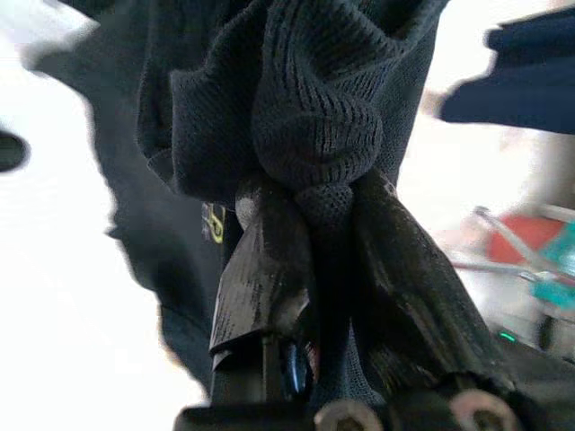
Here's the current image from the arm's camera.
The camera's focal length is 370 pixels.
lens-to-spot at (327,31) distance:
2.4 inches
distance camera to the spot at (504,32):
35.6 inches
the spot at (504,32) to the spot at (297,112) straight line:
42.9 inches
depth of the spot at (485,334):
2.5 inches
